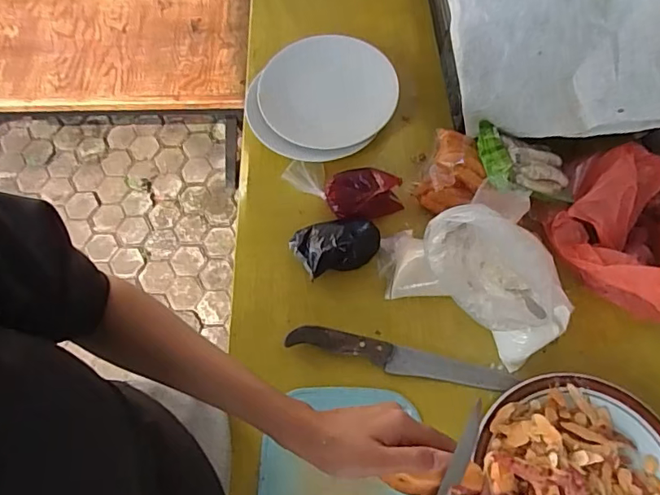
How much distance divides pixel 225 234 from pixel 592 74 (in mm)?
1131

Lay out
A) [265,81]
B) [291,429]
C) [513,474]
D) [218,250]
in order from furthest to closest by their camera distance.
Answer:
1. [218,250]
2. [265,81]
3. [513,474]
4. [291,429]

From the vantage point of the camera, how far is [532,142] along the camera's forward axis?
26.35 inches

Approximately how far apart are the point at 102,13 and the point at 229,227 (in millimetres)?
642

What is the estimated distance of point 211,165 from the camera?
1616mm

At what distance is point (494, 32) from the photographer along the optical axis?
666 millimetres

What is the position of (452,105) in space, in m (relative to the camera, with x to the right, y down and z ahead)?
(0.172, -0.201, 0.716)

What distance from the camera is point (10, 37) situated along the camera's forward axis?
3.879ft

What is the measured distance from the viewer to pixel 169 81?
3.679 feet

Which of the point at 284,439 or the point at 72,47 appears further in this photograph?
the point at 72,47

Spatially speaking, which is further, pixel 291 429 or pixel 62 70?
pixel 62 70

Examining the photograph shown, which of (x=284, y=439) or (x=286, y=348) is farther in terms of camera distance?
(x=286, y=348)

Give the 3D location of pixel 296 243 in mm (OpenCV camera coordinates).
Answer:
(-43, -5, 661)

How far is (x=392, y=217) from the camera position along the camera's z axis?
2.293 ft

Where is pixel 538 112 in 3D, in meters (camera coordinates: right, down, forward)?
(0.267, -0.173, 0.649)

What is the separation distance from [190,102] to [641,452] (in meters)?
1.019

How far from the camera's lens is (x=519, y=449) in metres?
0.548

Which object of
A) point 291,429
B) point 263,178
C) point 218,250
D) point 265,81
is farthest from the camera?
point 218,250

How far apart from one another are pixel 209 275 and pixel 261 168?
84.3cm

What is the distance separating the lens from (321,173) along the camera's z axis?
0.698 meters

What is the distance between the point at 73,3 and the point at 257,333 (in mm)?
1031

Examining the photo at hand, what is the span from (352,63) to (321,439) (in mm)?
567

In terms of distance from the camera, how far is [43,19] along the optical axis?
1.190m
